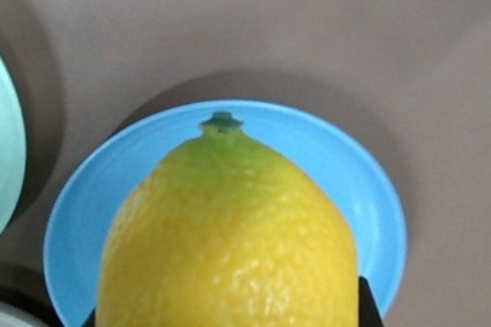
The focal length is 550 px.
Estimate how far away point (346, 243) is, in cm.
13.2
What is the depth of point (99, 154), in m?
0.28
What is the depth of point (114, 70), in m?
0.28
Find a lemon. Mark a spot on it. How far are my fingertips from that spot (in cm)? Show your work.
Where the fingertips would meet: pixel (239, 299), depth ~ 16.4 cm
Lemon: pixel (226, 309), depth ~ 10.5 cm
Ahead = object depth - fingertip depth = 10.5 - 16.4 = -5.9 cm
Right of the fingertips ~ 0.1 cm
Down from the fingertips ~ -1.9 cm
Distance = sqrt(ahead**2 + right**2 + down**2) = sqrt((-5.9)**2 + 0.1**2 + (-1.9)**2) = 6.2 cm
